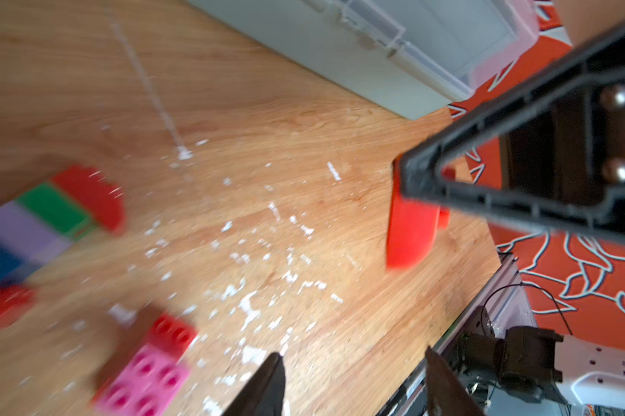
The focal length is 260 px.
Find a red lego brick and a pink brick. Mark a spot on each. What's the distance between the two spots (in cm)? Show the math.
Red lego brick: at (79, 182), depth: about 17.9 cm
Pink brick: at (135, 398), depth: about 18.3 cm
Gap in the image plane: about 15.0 cm
Depth gap = 18.3 - 17.9 = 0.4 cm
Total distance = sqrt(gap in the image plane^2 + depth gap^2) = sqrt(15.0^2 + 0.4^2) = 15.0 cm
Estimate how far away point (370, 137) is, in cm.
40.9
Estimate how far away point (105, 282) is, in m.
0.199
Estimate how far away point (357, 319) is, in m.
0.330
